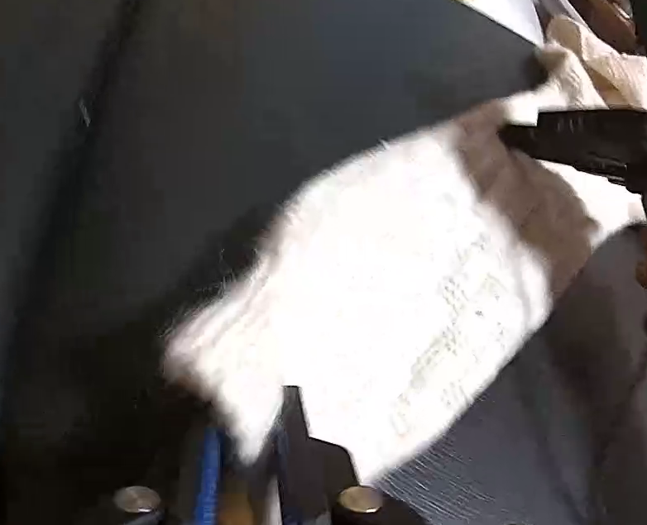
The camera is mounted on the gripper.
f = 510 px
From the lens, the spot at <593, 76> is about 47.3 cm away.
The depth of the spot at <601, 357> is 25.1 cm.
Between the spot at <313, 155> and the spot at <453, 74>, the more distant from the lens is the spot at <453, 74>.
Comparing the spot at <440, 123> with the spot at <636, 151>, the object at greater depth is the spot at <440, 123>.
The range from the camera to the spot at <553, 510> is 18.5 cm.
